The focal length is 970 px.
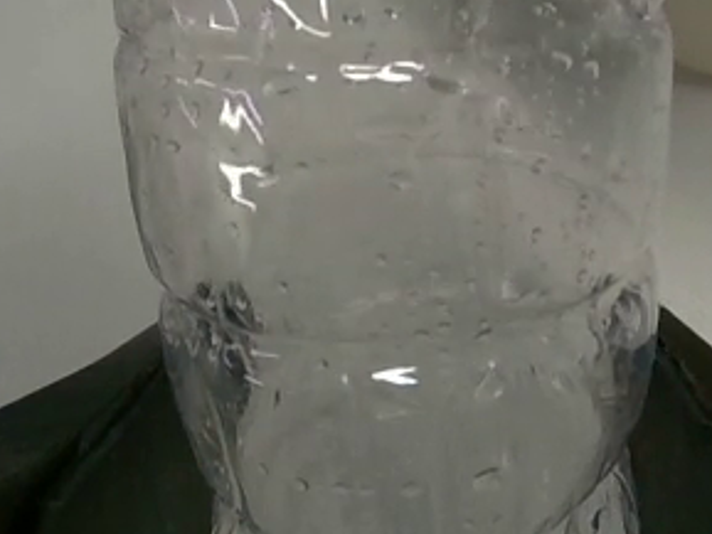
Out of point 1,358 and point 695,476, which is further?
point 1,358

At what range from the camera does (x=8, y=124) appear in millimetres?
611

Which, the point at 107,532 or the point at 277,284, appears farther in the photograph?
the point at 277,284

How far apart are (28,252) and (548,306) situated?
475mm

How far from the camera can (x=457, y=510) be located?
4.79 inches

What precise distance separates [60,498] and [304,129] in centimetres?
5.4

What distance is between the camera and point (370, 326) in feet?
0.391

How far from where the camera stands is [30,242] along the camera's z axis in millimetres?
556

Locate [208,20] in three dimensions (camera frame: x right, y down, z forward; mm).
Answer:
(-18, -31, 121)

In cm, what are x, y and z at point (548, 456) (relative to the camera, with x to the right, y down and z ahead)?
(2.5, 2.4, 12.4)

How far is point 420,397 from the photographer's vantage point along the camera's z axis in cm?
11.9

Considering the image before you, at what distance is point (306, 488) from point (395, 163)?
4.1cm

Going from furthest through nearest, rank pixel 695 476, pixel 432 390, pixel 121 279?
pixel 121 279
pixel 432 390
pixel 695 476

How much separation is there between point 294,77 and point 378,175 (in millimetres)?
16

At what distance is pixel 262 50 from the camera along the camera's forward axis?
0.119 metres

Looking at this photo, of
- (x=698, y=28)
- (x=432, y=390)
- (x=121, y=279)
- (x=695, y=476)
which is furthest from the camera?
(x=121, y=279)

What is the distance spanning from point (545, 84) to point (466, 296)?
3.0cm

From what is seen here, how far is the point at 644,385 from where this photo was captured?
0.383 ft

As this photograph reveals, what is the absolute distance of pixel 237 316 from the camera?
4.84 inches

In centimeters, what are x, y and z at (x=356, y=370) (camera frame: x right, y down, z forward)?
(0.0, 1.2, 11.9)

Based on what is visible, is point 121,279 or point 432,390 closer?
point 432,390

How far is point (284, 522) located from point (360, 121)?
0.051m

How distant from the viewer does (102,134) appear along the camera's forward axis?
574 mm
